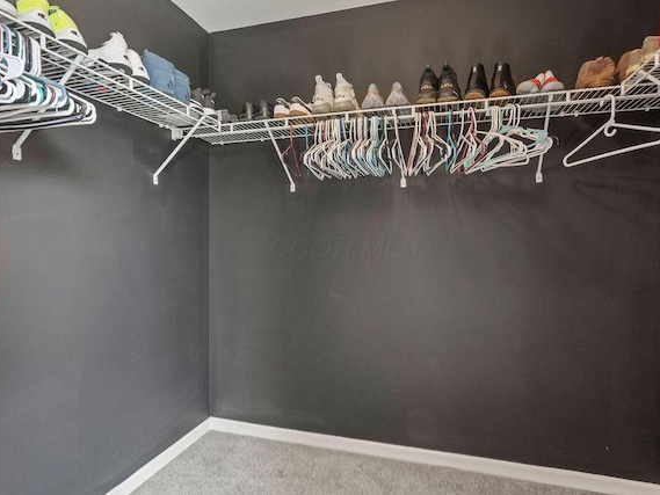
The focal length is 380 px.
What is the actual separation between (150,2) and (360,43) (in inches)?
42.5

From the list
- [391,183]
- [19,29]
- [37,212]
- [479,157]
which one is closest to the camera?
[19,29]

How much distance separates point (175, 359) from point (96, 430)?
51 cm

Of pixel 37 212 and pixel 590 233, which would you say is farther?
pixel 590 233

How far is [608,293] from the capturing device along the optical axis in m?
1.76

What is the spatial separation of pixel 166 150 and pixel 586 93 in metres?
2.02

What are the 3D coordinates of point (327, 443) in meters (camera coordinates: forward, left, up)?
(2.17, 0.01, -1.12)

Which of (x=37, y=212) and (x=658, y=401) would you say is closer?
(x=37, y=212)

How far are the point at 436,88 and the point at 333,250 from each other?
99cm

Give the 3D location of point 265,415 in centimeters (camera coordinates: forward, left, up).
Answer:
(231, 39, -102)

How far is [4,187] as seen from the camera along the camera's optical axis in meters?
1.33

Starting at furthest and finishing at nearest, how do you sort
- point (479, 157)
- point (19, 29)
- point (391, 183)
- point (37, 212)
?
point (391, 183)
point (479, 157)
point (37, 212)
point (19, 29)

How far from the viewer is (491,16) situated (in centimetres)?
187

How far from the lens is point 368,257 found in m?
2.10

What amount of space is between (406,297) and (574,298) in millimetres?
813

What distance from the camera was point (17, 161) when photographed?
4.49 feet

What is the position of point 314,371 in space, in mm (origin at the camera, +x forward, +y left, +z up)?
(2198, 85, -719)

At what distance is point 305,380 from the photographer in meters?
2.22

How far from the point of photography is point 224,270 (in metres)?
2.37

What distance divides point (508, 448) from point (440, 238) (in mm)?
1125

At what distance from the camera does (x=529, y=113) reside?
68.9 inches

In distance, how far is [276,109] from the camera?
185 centimetres

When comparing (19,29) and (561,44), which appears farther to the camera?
(561,44)
